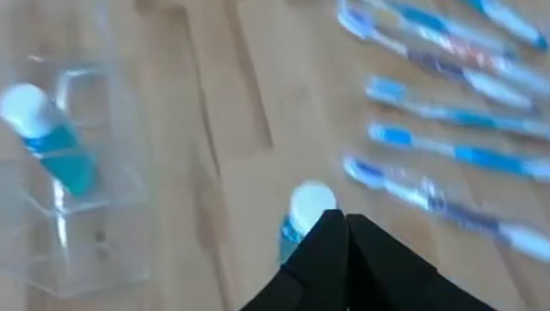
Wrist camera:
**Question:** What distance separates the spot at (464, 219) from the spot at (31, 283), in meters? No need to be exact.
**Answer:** Roughly 0.30 m.

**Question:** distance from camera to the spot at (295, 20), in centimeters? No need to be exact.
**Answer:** Roughly 41 cm.

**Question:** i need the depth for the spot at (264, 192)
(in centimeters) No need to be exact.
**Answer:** Roughly 34 cm.

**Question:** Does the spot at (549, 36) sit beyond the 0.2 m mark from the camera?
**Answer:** Yes.

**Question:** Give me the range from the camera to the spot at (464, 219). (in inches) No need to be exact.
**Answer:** Roughly 13 in.

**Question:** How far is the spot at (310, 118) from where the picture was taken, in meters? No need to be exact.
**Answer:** Roughly 0.36 m.

